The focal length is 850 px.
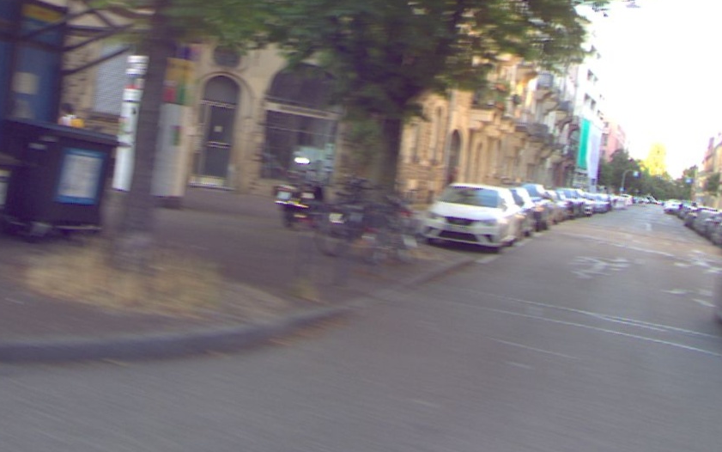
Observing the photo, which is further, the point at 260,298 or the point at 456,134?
the point at 456,134

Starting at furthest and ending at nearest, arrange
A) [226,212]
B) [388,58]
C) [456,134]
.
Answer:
[456,134] → [226,212] → [388,58]

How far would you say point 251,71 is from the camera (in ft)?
77.0

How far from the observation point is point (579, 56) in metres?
17.1

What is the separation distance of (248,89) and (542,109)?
45.4 m

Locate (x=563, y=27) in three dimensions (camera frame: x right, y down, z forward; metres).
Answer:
(3.63, -3.50, 16.11)

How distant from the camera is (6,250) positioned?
7.90 metres

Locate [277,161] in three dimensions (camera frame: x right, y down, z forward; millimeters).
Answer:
(-2852, -2096, 28702)

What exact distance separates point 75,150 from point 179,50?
2.26m

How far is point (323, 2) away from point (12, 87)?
4.62 m

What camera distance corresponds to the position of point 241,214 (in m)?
18.0

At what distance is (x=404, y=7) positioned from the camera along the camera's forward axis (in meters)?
12.7

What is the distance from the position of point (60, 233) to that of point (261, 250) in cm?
363

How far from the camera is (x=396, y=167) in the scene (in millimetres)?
15638

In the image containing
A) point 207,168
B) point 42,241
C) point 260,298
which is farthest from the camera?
point 207,168

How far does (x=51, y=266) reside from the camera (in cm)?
727

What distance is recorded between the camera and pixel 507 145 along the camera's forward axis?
51.8 meters

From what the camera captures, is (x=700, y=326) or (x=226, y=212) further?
(x=226, y=212)

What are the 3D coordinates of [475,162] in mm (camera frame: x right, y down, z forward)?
(5357, -2972, 42349)

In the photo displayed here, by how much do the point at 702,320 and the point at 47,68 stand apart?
9.96 m

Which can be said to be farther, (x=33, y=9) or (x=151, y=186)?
(x=33, y=9)

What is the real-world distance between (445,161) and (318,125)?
9.62 m

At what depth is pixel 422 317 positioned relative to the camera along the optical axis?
998cm
